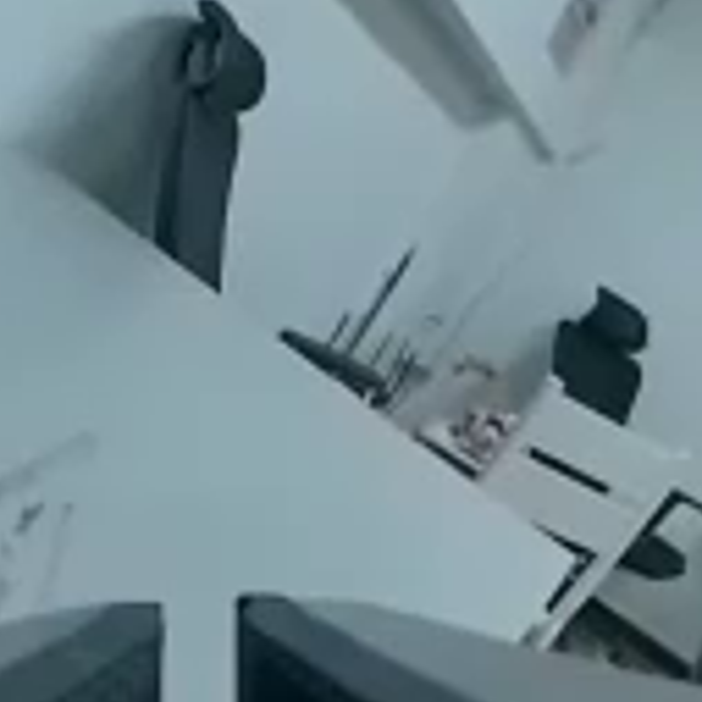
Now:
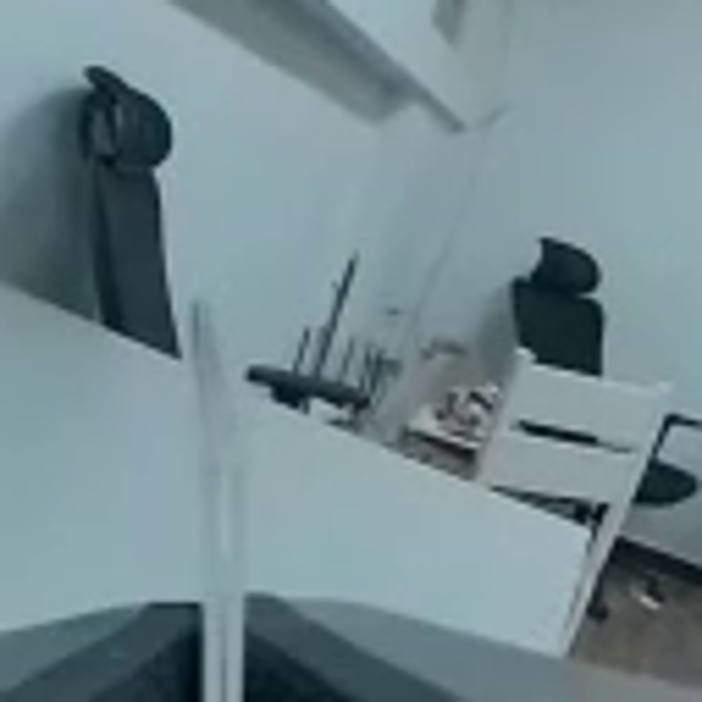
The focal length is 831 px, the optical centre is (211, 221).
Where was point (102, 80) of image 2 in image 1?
[212, 13]
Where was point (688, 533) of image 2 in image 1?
[663, 612]
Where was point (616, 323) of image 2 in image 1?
[650, 387]
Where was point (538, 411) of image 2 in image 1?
[556, 445]
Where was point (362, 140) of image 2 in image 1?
[449, 142]
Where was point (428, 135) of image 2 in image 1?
[515, 155]
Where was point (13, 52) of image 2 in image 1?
out of view
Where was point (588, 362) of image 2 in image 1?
[616, 412]
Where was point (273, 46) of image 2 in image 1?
[385, 27]
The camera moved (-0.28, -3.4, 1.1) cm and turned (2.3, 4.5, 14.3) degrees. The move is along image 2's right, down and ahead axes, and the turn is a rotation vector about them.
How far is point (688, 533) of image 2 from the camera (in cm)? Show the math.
Same point in image 1: (663, 612)
Lens distortion: too large to triangulate
Estimated depth ≈ 265.2 cm
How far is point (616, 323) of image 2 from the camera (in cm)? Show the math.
Same point in image 1: (650, 387)
Lens distortion: too large to triangulate
Estimated depth ≈ 287.3 cm
